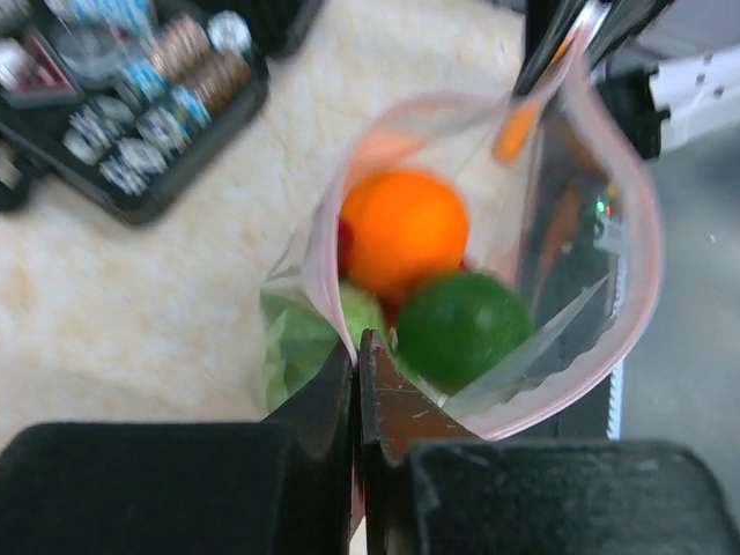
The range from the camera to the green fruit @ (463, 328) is 21 cm.
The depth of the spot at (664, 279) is 57 cm.
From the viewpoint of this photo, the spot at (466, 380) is 21 cm away.
